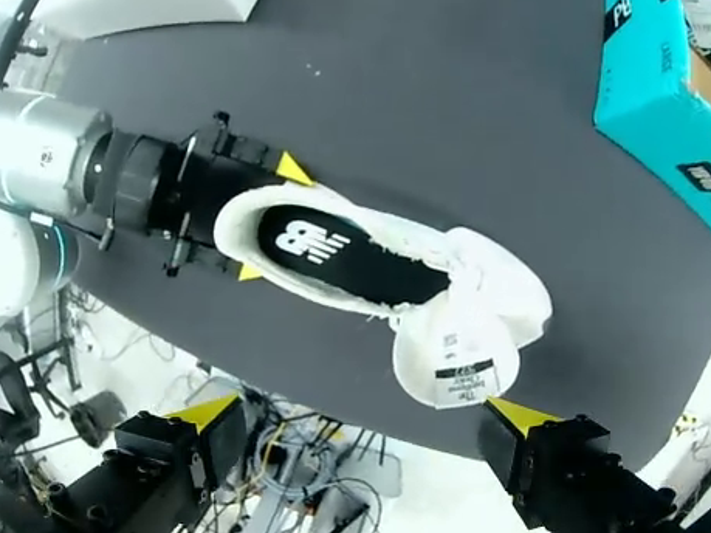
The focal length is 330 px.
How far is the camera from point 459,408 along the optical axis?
0.326m

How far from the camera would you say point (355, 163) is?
0.304 m

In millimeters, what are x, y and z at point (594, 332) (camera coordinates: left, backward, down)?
(-270, -295, 71)

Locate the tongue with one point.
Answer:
(463, 371)

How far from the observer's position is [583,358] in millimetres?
300

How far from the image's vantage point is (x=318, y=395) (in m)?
0.345

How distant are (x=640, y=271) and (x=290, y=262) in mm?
390

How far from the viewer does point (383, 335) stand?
32.4cm

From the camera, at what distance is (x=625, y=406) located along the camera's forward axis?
30.0 centimetres

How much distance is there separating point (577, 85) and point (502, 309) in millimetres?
266

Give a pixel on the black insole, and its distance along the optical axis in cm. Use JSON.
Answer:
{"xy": [333, 253], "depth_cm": 28.1}

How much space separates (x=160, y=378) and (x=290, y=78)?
1487 mm

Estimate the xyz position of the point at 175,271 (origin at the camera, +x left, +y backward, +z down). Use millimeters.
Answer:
(161, -263, 3)

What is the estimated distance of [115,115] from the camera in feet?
1.083

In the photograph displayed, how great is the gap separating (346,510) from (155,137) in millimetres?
1121

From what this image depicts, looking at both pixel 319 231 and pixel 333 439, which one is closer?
pixel 319 231

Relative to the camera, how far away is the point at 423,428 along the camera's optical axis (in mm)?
335

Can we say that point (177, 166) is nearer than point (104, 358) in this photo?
Yes
